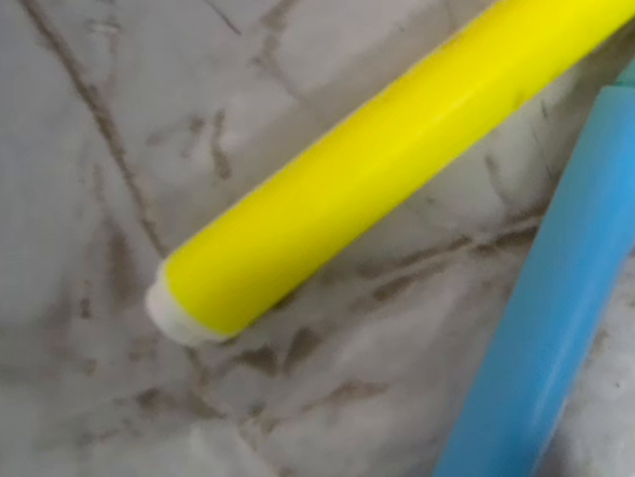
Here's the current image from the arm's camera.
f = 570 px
Prompt: Work out how far the spot at x=548, y=279 is from the camera's viewpoint.
Response: 0.083 meters.

Prompt: How far does the spot at x=80, y=244 lie from the point of view of this shot?
Response: 0.112 meters.

Prompt: Is the spot at x=131, y=471 nearer than 0.05 meters to the camera or not? Yes or no?
Response: No.

